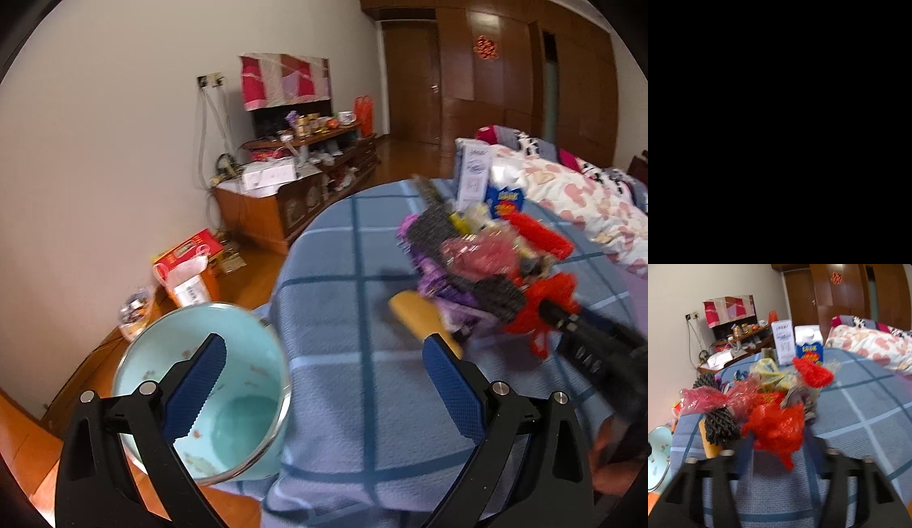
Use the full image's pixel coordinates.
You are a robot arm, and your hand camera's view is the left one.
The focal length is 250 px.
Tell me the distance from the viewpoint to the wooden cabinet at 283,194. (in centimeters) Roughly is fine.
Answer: 117 cm from the camera.
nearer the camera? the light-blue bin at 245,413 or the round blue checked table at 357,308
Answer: The round blue checked table is the nearer one.
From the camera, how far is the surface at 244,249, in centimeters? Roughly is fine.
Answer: Looks like 144 cm.
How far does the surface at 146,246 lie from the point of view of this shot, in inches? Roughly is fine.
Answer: Depth: 41 in.
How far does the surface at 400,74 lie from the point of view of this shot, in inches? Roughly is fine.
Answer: Roughly 112 in.
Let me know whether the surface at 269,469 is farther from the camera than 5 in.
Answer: Yep
